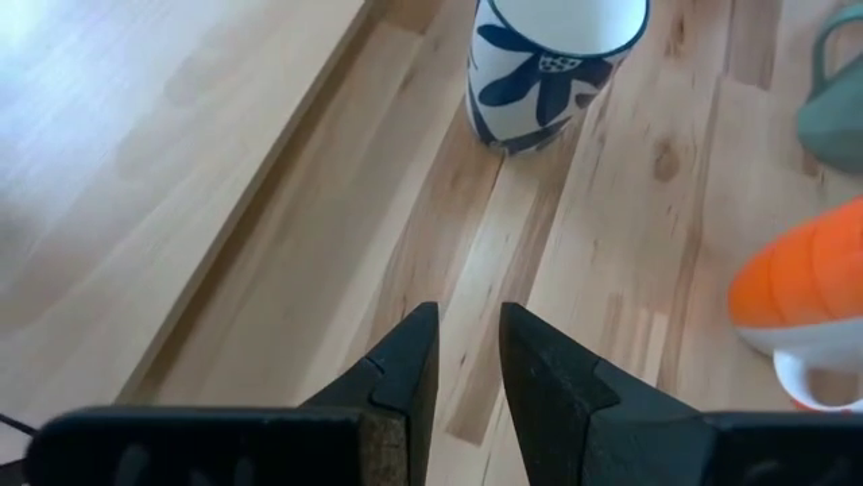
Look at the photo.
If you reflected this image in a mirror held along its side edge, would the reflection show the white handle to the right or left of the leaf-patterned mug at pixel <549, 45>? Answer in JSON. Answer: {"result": "left"}
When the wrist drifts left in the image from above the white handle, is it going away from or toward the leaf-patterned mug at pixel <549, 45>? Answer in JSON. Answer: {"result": "toward"}
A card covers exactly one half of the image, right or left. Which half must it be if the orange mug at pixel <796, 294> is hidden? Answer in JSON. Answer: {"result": "right"}
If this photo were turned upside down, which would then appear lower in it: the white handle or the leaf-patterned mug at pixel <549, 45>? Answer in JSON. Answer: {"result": "the leaf-patterned mug"}
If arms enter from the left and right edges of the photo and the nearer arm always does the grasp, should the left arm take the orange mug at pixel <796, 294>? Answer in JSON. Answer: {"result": "no"}
